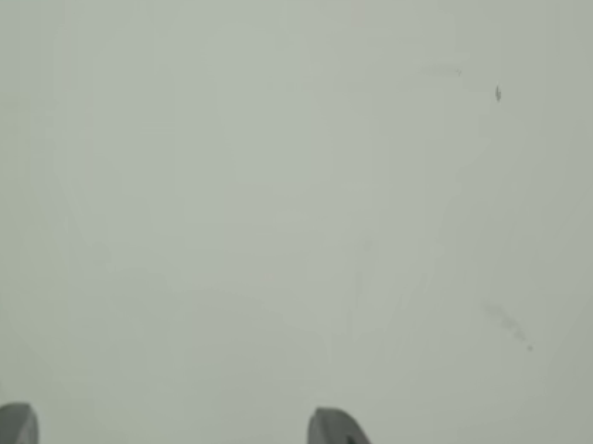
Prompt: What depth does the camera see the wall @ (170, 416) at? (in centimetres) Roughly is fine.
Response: 57 cm

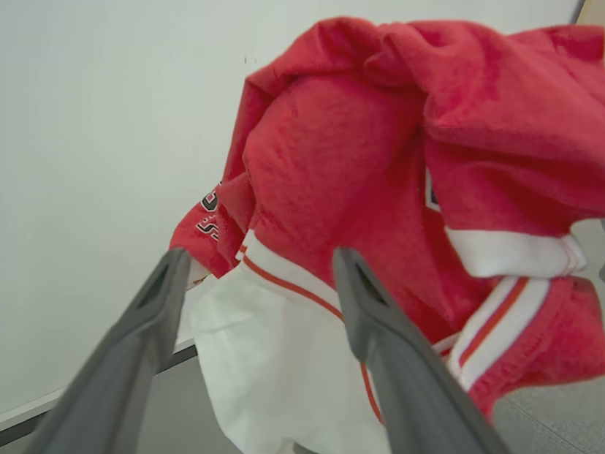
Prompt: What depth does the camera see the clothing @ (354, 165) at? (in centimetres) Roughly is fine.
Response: 14 cm

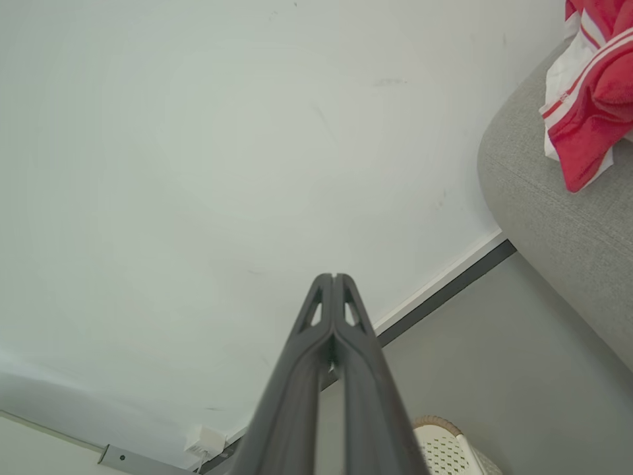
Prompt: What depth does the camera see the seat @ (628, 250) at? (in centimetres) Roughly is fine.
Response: 19 cm

